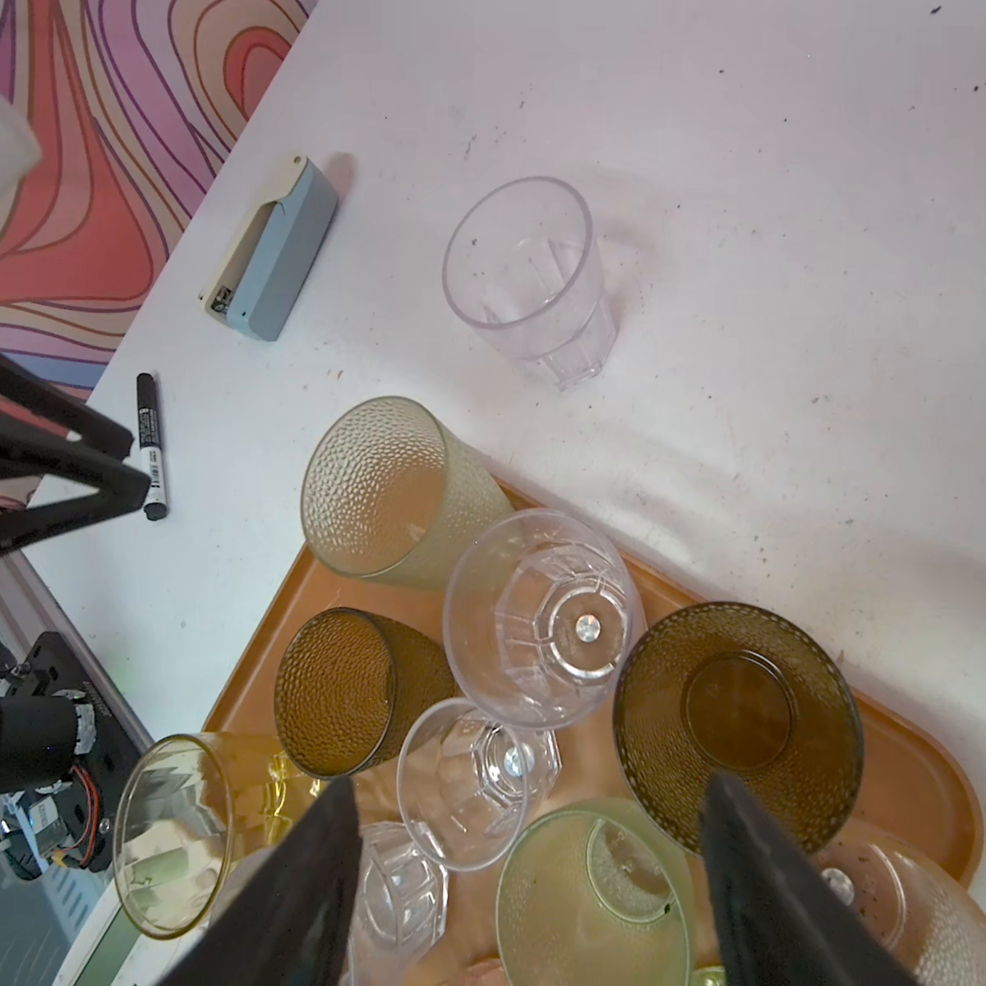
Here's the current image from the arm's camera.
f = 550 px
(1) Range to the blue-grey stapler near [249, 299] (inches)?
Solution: Around 17.7 in
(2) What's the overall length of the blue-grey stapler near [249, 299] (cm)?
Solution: Around 14.2 cm
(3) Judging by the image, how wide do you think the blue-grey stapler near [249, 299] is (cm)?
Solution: Around 6.5 cm
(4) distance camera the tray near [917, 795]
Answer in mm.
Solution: Around 231 mm
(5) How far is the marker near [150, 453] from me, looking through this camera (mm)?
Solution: Around 485 mm
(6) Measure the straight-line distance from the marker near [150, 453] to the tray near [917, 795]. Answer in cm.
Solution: Around 57.3 cm
